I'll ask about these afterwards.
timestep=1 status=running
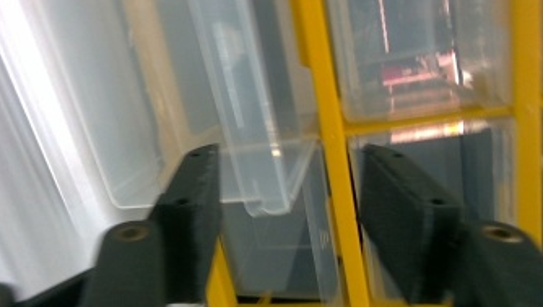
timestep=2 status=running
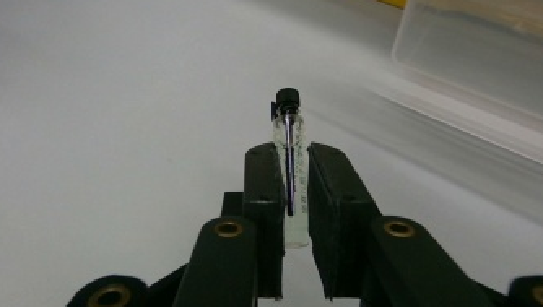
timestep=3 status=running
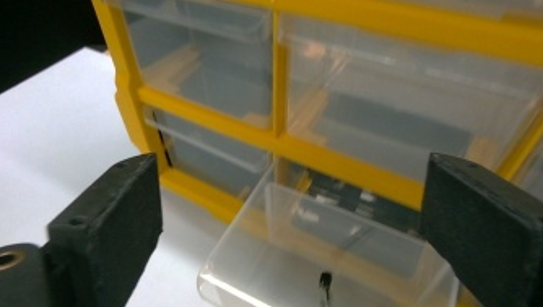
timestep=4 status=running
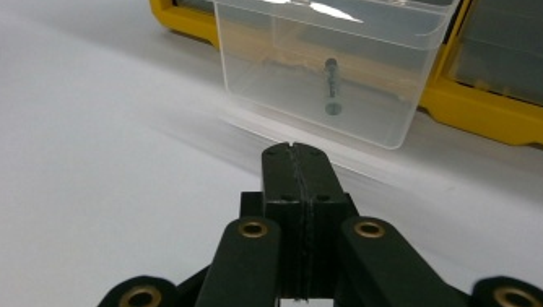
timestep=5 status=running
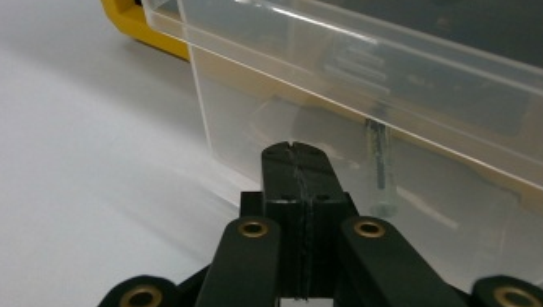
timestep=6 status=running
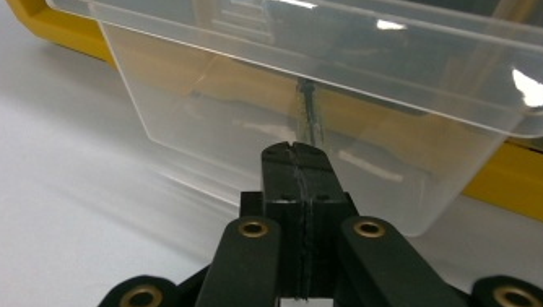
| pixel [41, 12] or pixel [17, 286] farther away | pixel [41, 12] |
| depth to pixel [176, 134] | 17.9 centimeters |
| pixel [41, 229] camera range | 14.9 centimeters |
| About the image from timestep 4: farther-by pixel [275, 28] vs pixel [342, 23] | 2.7 centimeters |
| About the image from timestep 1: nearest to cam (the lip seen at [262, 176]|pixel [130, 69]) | the lip seen at [262, 176] |
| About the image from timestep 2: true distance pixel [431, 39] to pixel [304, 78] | 8.4 centimeters |
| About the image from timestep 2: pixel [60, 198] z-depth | 17.5 centimeters |
